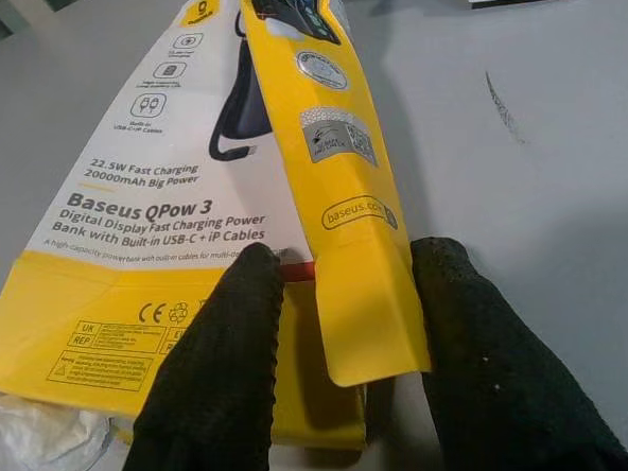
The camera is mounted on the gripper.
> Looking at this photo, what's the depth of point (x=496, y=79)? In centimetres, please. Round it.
about 15 centimetres
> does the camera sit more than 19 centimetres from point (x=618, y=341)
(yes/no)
no
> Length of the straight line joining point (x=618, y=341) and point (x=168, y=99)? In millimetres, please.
about 153 millimetres
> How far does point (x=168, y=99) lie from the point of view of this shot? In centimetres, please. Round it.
about 16 centimetres
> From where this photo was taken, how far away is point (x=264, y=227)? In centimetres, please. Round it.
about 12 centimetres
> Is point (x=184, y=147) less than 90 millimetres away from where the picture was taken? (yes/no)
no
